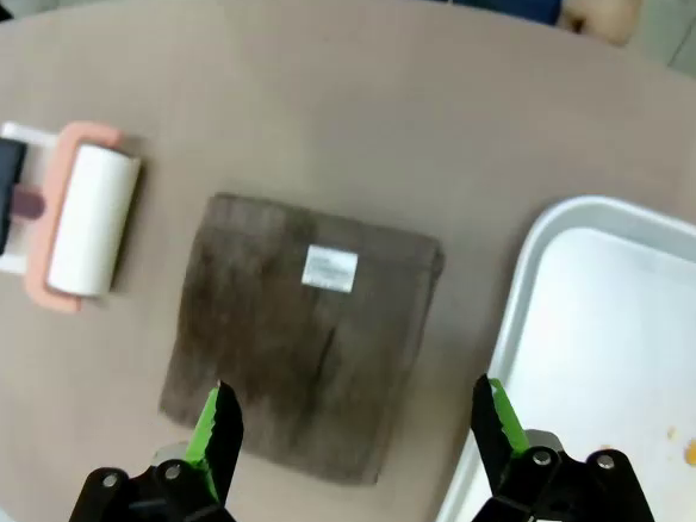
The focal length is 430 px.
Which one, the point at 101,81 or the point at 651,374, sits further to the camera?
the point at 101,81

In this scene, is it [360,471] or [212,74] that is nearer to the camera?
[360,471]

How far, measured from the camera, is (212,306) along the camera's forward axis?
0.918 feet

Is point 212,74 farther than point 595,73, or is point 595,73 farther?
point 212,74

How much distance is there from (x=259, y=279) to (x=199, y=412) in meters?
0.103

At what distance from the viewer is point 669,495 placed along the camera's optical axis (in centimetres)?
21.6

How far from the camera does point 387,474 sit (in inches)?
10.24

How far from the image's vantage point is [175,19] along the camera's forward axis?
0.318 meters

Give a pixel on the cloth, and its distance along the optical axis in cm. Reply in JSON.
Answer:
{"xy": [303, 331], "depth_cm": 26.7}

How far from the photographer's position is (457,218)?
0.866 ft

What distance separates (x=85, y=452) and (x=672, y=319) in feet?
1.548

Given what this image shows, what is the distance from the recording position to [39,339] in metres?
0.326

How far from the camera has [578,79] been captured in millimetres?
252

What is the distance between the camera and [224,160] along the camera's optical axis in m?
0.298

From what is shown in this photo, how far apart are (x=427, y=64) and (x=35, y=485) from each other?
530mm

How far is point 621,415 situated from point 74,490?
18.01 inches

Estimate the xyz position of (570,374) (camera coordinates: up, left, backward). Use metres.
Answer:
(-0.071, -0.139, -0.241)

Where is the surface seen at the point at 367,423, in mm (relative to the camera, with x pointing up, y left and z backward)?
(-99, -12, -254)
